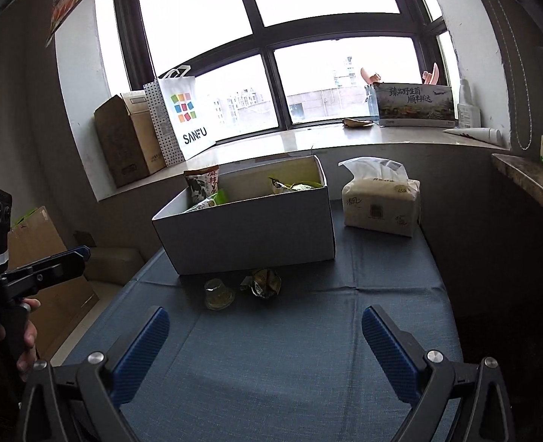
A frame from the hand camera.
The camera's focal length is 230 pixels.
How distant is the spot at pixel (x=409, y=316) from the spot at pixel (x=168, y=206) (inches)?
17.0 in
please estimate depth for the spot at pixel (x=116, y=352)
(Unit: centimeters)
6.2 cm
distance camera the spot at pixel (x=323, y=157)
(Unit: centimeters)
51.1 cm
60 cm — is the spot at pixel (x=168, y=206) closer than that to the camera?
Yes
